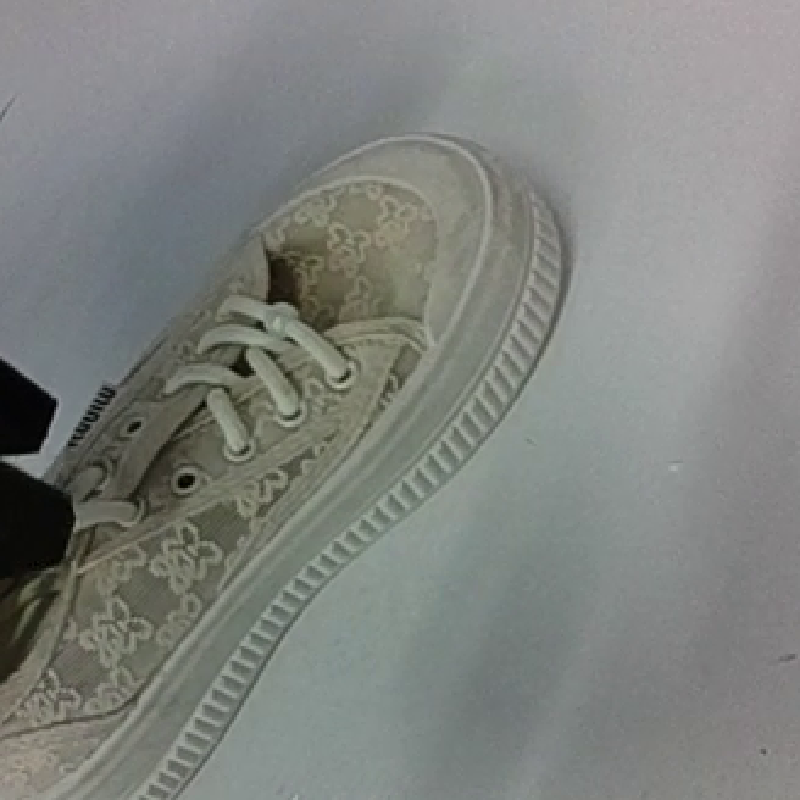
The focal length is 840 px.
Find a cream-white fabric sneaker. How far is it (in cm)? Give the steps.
Location: (369, 335)
Endpoints: (123, 386), (334, 571)
Size in pixels = √((334 - 123)² + (571 - 386)²) = 281 px
True size ≈ 8.0 cm
Distance = focal length × true size / size in pixels = 840 × 8.0 / 281 = 23.9 cm
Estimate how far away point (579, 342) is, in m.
0.246
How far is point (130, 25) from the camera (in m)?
0.421
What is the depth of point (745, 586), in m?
0.203
